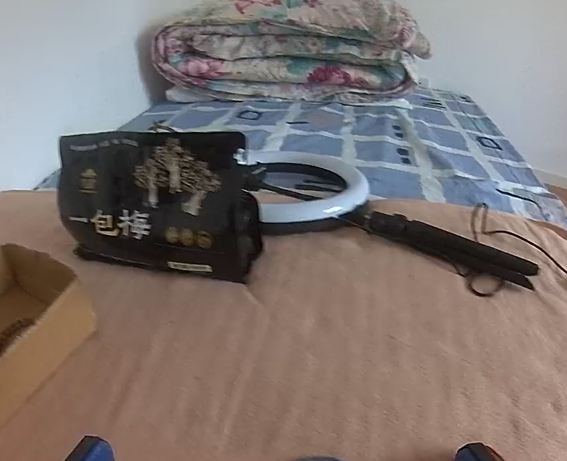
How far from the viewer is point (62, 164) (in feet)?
1.404

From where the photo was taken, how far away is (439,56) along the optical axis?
4.531 feet

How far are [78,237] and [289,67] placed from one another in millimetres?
812

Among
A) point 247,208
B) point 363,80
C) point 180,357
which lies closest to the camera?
point 180,357

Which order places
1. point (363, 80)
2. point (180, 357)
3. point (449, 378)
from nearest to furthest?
point (449, 378), point (180, 357), point (363, 80)

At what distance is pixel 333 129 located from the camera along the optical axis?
0.890 metres

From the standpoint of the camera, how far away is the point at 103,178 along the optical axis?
41.7 centimetres

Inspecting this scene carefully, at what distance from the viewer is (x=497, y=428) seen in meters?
0.258

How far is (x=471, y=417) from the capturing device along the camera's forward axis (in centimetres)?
26.8

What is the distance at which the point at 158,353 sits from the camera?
0.330 m

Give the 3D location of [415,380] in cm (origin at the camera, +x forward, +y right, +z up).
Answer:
(30.3, 10.9, -11.8)

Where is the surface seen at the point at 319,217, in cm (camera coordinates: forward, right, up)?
(48.1, 4.3, 1.5)

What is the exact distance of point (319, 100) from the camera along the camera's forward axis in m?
1.098

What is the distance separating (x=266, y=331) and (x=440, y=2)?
1450mm

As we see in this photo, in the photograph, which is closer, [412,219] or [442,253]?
[442,253]

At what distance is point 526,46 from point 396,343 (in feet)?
4.906

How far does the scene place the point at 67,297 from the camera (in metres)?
0.307

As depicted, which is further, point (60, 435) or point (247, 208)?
point (247, 208)

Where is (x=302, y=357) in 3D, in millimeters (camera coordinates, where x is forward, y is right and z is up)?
(326, 16, -105)

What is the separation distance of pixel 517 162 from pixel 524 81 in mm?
806

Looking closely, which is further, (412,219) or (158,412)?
(412,219)

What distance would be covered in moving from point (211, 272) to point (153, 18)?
1044mm

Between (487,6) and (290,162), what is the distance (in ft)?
3.925
